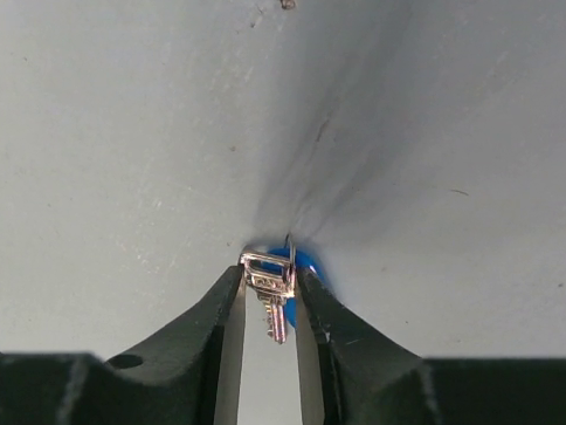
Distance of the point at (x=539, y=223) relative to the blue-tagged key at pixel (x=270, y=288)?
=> ~9.3 cm
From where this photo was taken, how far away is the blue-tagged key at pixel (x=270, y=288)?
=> ~17.4 cm
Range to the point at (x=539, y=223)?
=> ~14.0 cm
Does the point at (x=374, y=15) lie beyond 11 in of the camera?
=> no
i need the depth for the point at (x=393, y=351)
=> ~7.9 cm
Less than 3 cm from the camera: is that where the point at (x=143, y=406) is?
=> no
